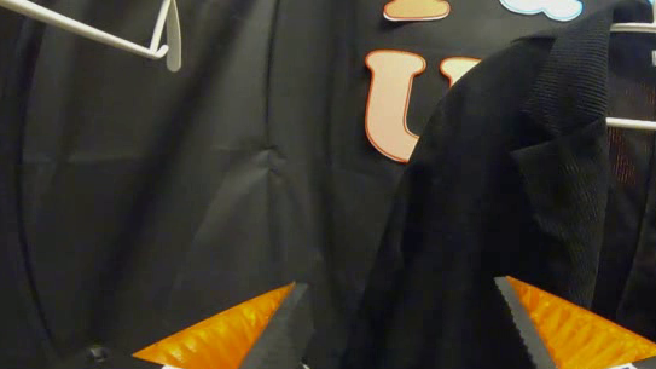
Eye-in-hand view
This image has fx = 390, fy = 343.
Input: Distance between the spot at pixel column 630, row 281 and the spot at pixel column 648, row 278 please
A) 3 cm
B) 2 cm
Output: B) 2 cm
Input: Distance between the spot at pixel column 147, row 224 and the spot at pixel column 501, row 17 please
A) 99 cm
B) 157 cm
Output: A) 99 cm
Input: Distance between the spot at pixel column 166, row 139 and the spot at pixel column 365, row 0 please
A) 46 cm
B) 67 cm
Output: B) 67 cm
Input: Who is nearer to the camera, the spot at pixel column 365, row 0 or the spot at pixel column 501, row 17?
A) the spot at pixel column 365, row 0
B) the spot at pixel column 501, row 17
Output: B) the spot at pixel column 501, row 17
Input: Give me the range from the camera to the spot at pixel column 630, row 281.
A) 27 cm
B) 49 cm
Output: A) 27 cm
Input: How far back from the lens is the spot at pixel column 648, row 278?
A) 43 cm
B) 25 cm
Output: B) 25 cm
